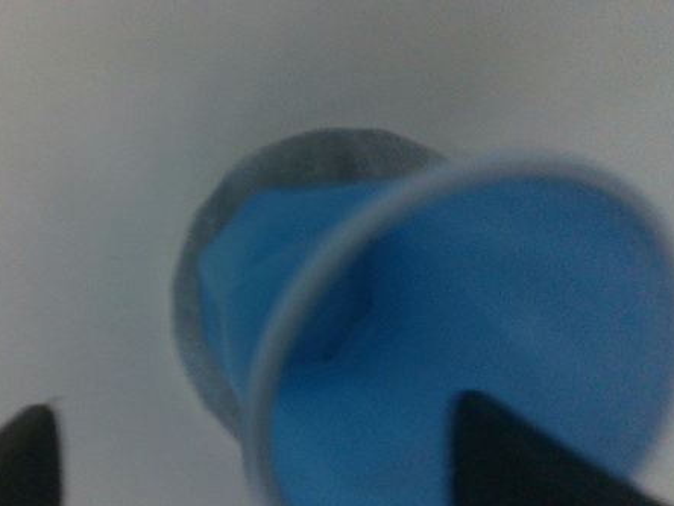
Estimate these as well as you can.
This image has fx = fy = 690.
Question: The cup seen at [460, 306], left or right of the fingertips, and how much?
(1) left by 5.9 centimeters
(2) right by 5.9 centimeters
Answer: (2) right by 5.9 centimeters

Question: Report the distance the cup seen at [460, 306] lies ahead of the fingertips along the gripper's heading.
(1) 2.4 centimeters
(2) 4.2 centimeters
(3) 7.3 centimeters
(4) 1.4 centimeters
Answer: (3) 7.3 centimeters

